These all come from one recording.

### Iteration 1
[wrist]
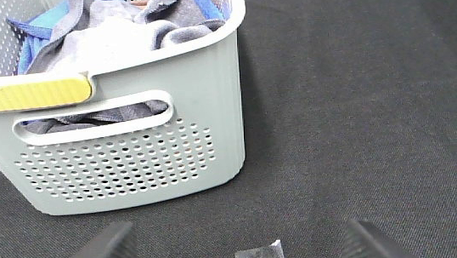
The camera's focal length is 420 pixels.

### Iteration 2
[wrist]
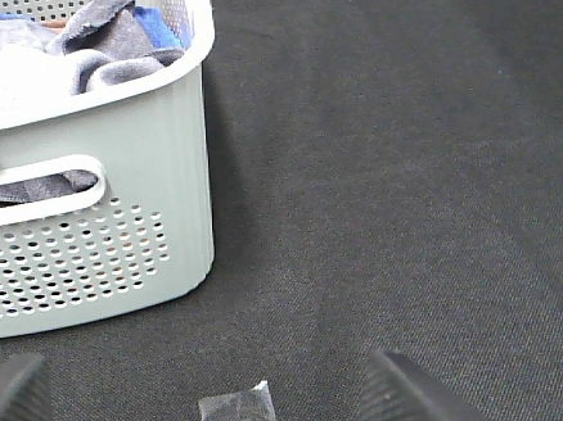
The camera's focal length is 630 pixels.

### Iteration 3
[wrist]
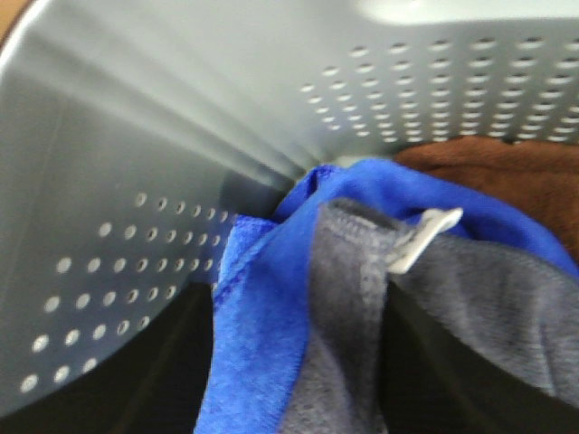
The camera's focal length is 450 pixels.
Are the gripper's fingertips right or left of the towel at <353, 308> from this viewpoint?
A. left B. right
A. left
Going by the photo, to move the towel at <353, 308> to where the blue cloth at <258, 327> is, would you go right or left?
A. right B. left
B. left
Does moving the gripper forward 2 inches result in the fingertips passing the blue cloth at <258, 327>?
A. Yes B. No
A. Yes
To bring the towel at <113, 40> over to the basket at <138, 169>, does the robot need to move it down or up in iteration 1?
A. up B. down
B. down
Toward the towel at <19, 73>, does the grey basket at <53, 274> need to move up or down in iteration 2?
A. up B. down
A. up
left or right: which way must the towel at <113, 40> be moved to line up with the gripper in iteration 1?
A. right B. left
A. right
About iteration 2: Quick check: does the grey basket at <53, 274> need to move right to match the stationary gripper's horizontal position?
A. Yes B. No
A. Yes
